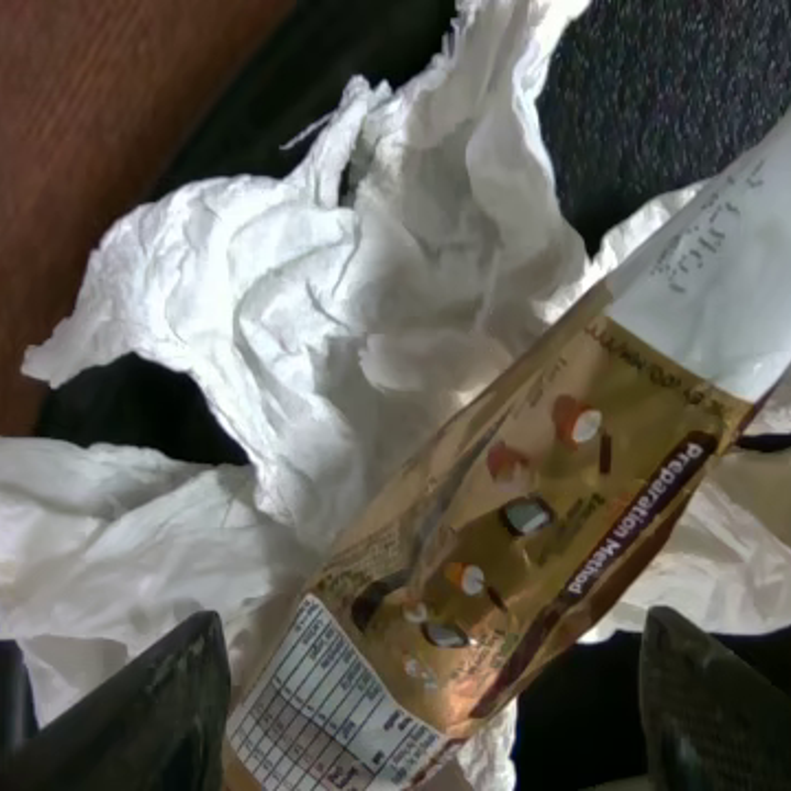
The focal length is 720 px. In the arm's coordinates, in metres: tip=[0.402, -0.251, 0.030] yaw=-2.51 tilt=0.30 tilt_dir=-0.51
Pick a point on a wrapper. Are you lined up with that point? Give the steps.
Wrapper: at (517, 524)
Spot straight below the gripper: (433, 650)
Error right in the picture ≈ 0.011 m
Error up in the picture ≈ 0.023 m
Picture right, in the arm's axes = (cos(yaw), sin(yaw)) = (cos(-2.51), sin(-2.51)) = (-0.807, -0.590)
Picture up, in the arm's axes = (-sin(yaw), cos(yaw)) = (0.590, -0.807)
Move = error right * picture right + error up * picture up = 0.011 * (-0.807, -0.590) + 0.023 * (0.590, -0.807) = (0.005, -0.025) m
New position = tip + move = (0.402, -0.251) + (0.005, -0.025) = (0.407, -0.276) m
Distance to move = sqrt(0.005^2 + (-0.025)^2) = 0.025 m
Lined up (within 0.02 m)? 0.025 >= 0.02, so no
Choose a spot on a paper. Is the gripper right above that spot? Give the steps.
Paper: at (341, 299)
Spot straight below the gripper: (433, 650)
Error right in the picture ≈ -0.015 m
Error up in the picture ≈ 0.046 m
Picture right, in the arm's axes = (cos(yaw), sin(yaw)) = (cos(-2.51), sin(-2.51)) = (-0.807, -0.590)
Picture up, in the arm's axes = (-sin(yaw), cos(yaw)) = (0.590, -0.807)
Move = error right * picture right + error up * picture up = -0.015 * (-0.807, -0.590) + 0.046 * (0.590, -0.807) = (0.039, -0.028) m
New position = tip + move = (0.402, -0.251) + (0.039, -0.028) = (0.441, -0.279) m
Distance to move = sqrt(0.039^2 + (-0.028)^2) = 0.048 m
Lined up (within 0.02 m)? 0.048 >= 0.02, so no
